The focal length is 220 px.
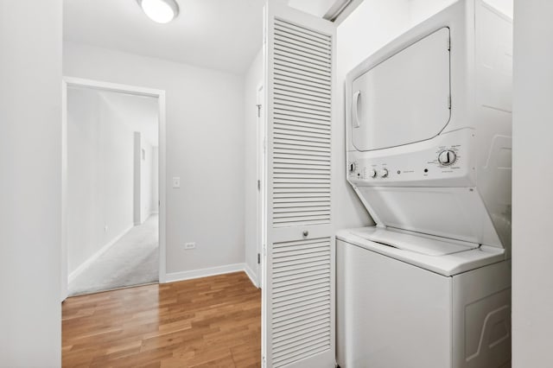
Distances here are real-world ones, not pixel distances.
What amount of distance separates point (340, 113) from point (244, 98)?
1.92 m

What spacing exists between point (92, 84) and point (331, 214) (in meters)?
2.83

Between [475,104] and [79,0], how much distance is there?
285 centimetres

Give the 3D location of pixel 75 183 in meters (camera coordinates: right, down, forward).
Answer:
(-2.60, -0.01, 2.82)

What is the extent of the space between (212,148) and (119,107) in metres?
2.61

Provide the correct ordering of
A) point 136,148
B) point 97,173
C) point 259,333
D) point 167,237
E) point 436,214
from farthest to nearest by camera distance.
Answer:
point 136,148
point 97,173
point 167,237
point 259,333
point 436,214

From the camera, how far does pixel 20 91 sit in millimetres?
603

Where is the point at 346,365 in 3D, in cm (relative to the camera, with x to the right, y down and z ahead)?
(42, 109, 131)

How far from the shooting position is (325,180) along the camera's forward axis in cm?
136

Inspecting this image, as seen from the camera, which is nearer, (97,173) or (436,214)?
(436,214)

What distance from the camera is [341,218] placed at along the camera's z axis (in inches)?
59.8

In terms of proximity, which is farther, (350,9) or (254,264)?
(254,264)

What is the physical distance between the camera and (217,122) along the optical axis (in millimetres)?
2930

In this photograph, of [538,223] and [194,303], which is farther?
[194,303]

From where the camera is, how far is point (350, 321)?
1294 millimetres

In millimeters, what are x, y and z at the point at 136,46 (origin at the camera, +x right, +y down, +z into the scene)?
(-1536, -1517, 2396)

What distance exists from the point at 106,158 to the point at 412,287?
15.7ft

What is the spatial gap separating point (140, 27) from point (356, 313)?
3.00 m

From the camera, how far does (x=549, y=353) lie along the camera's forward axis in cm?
55

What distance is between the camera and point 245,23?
2.08 meters

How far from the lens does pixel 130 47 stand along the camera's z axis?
241 centimetres

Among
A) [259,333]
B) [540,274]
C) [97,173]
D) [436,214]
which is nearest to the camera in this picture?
[540,274]

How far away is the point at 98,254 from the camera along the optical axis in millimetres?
3447
